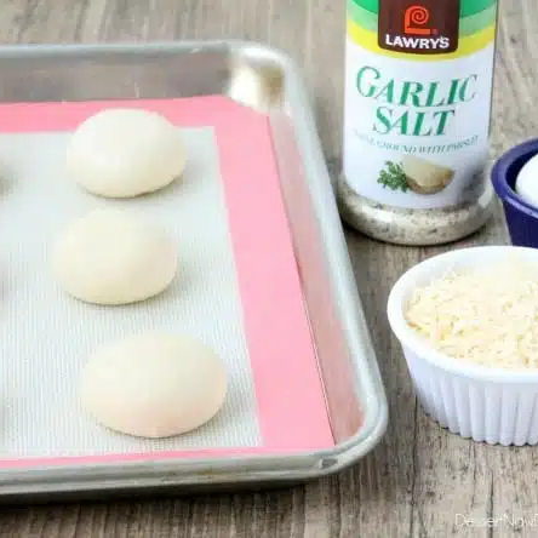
The dough ball at column 154, row 385: how long, in inches?
Answer: It's about 2.2 inches long.
Depth estimate for the dough ball at column 154, row 385, please. [inches]
Answer: Looks like 27.3 inches.
What's the depth to the white fluted ramekin at column 502, row 387, in inches?
Answer: Around 26.4 inches.
